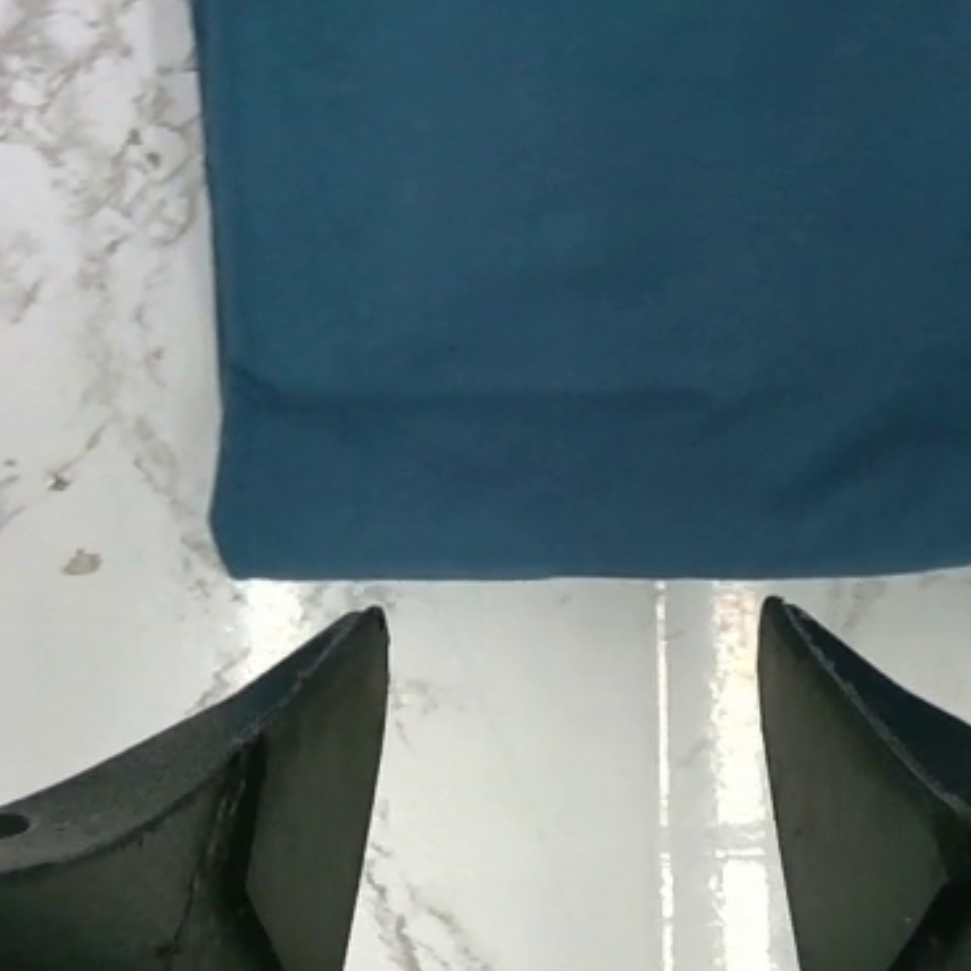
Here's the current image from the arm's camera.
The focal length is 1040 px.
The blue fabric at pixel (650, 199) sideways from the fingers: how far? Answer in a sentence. The horizontal offset in the image from the tool tip to the blue fabric at pixel (650, 199) is 0.021 m right.
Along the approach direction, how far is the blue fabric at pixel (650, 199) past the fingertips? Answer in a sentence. Counting only the direction the gripper points, the blue fabric at pixel (650, 199) is ahead of the jaw tips by 0.162 m.
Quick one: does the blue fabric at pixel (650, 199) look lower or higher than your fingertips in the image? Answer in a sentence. In the image, the blue fabric at pixel (650, 199) appears higher than the fingertips.
